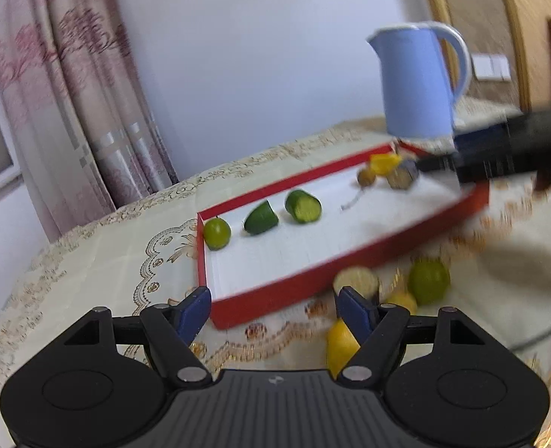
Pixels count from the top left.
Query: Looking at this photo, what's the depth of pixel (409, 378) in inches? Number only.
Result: 2.1
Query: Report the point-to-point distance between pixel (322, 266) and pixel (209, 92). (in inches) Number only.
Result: 45.5
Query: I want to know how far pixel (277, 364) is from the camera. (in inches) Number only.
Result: 7.3
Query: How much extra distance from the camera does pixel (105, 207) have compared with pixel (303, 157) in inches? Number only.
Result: 10.0
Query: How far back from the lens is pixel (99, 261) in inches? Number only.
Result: 15.7
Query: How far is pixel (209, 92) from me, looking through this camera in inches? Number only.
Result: 44.6
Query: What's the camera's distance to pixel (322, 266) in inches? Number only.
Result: 8.4
